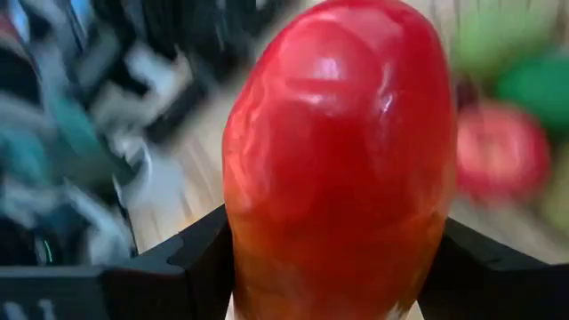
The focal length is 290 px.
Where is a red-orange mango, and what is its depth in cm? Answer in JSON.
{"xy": [342, 156], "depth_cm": 6.7}
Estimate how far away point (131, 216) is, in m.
0.57
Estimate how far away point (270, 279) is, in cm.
7.8
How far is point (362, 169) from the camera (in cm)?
6.8
